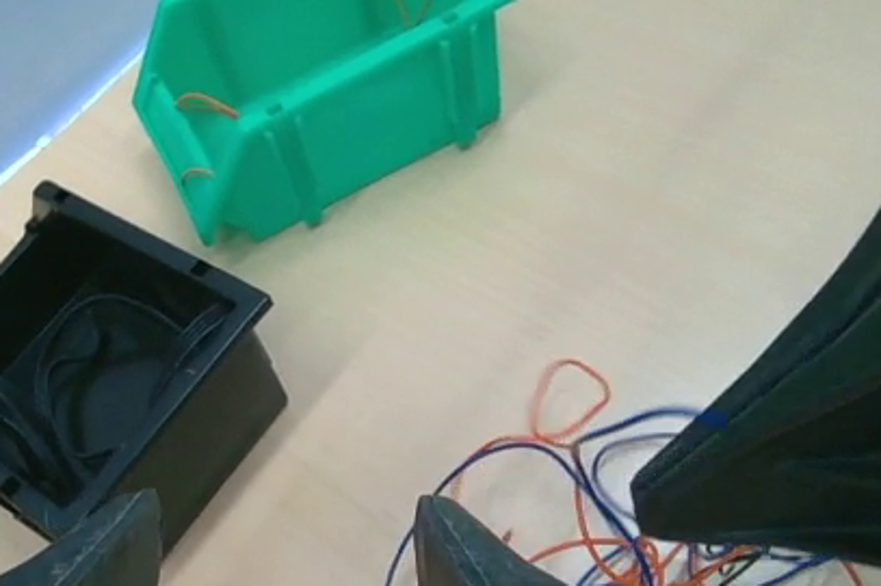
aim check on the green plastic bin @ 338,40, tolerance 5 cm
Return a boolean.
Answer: false
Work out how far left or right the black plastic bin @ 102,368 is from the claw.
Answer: left 10.1 cm
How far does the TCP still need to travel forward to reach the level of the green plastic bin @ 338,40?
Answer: 39.0 cm
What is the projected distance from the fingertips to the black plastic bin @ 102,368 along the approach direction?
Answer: 20.5 cm
